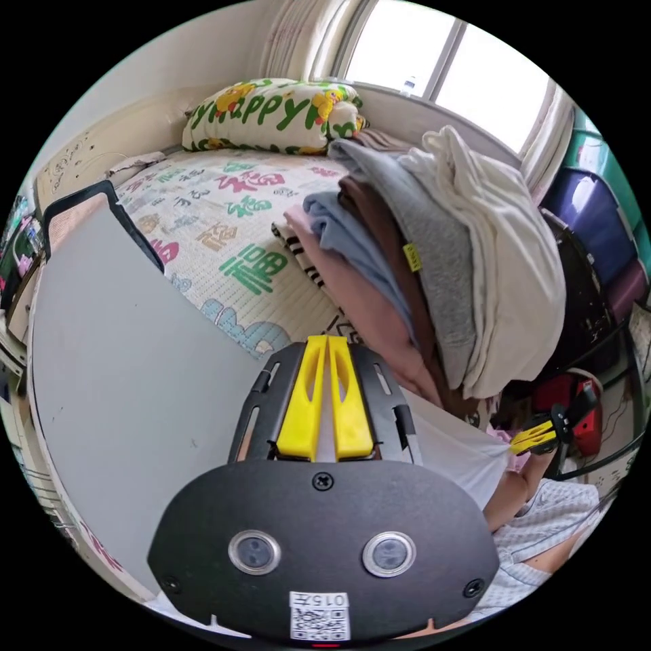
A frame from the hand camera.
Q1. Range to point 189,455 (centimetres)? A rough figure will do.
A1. The camera is 15 cm from point 189,455.

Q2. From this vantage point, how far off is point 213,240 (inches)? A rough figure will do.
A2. Around 12 in.

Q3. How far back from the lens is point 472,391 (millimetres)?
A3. Point 472,391 sits about 218 mm away.

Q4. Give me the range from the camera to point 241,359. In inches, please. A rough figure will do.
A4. Looks like 9 in.

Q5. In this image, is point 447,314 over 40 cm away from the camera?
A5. no

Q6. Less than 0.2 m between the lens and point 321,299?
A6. no

